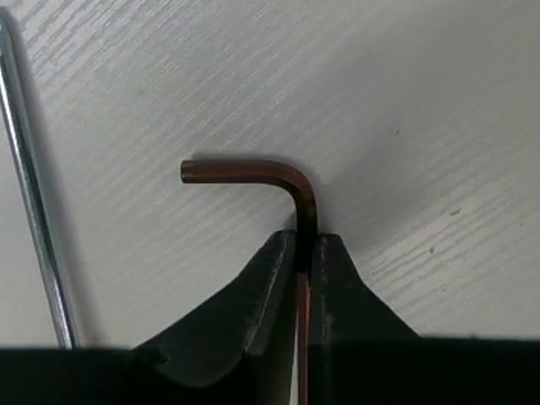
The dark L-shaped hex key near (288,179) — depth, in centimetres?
It's roughly 14.0 centimetres from the lens.

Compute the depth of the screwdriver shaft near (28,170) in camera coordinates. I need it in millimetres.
Roughly 145 millimetres.

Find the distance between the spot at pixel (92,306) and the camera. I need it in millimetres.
Its depth is about 163 millimetres.

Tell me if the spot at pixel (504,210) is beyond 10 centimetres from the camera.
Yes

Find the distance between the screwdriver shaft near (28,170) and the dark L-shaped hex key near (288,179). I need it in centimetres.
Estimated: 6.1 centimetres.

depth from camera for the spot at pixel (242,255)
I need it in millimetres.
The camera is 151 millimetres from the spot at pixel (242,255).

